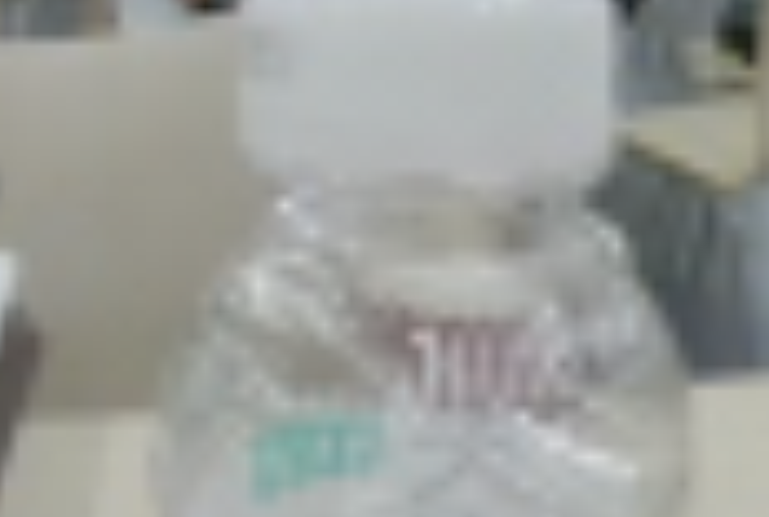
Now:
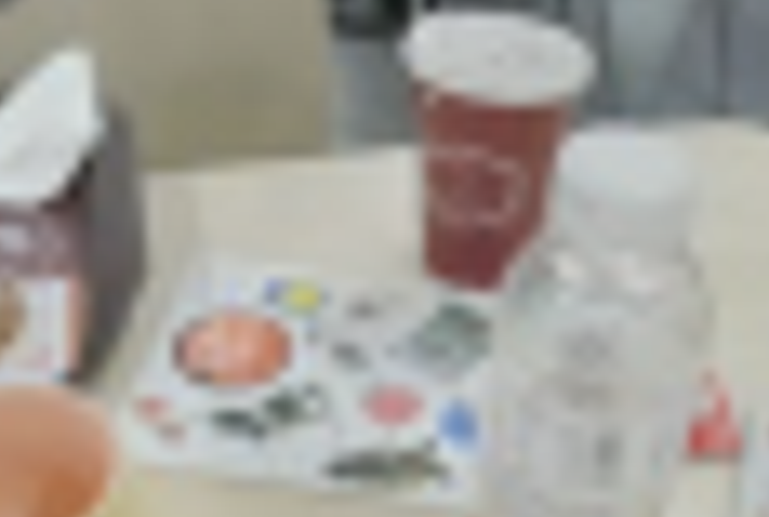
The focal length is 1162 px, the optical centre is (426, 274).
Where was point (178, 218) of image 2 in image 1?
[63, 481]
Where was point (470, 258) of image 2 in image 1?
out of view
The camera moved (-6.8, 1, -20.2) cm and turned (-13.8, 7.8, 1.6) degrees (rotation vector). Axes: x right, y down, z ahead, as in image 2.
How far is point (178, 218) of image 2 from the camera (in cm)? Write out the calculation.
Match in image 1: (63, 481)
Lens distortion: too large to triangulate
Estimated depth ~ 64.4 cm
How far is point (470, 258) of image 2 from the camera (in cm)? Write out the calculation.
Match in image 1: out of view, so can't triangulate
Estimated depth ~ 58.8 cm
